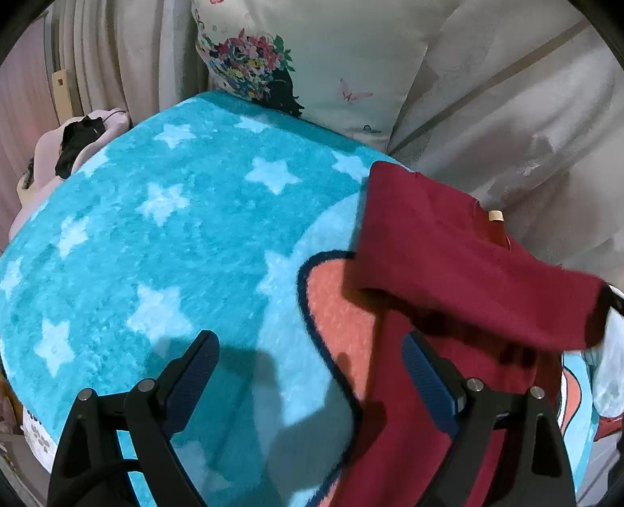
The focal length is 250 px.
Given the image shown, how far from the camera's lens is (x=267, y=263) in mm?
193

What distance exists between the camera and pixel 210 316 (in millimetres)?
160

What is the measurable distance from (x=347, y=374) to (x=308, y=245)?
0.360ft

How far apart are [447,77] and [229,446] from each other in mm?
441

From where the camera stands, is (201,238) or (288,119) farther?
(288,119)

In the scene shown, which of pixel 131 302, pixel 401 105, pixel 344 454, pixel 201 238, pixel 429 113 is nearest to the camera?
pixel 344 454

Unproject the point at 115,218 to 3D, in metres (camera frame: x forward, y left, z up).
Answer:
(0.177, 0.187, 0.036)

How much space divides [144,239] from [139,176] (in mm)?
88

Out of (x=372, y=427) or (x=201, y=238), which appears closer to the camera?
(x=372, y=427)

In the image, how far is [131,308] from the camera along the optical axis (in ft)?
0.48

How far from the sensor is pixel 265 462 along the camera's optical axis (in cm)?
11.5

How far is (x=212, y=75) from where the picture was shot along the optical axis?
297 millimetres

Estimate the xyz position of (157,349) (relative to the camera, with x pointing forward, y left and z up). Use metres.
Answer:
(0.137, 0.108, -0.065)

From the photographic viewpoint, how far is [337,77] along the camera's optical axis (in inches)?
9.02

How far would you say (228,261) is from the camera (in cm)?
18.6

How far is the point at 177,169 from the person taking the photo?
0.22 metres

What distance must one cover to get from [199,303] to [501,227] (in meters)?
0.38

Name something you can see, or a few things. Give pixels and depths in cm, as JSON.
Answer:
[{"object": "blanket", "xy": [164, 243], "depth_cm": 17.9}]
